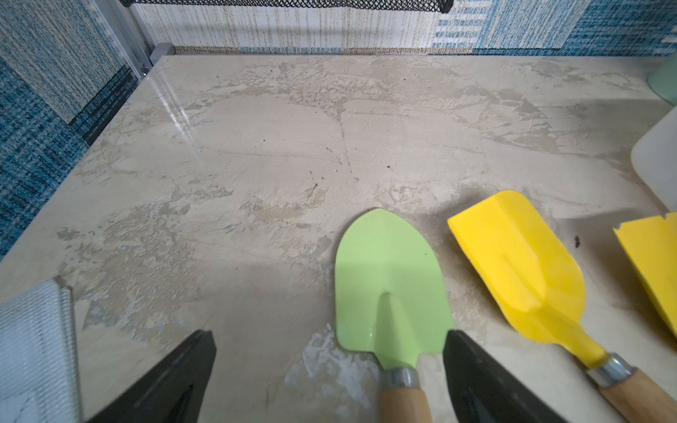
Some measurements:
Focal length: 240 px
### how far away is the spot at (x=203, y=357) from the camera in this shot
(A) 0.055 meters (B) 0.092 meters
B

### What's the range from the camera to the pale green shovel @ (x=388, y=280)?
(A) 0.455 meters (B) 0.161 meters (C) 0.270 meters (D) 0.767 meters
B

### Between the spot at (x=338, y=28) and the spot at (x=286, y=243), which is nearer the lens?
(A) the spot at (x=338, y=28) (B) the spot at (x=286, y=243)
B

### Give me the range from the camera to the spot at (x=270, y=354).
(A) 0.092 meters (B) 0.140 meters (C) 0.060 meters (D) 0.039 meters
B

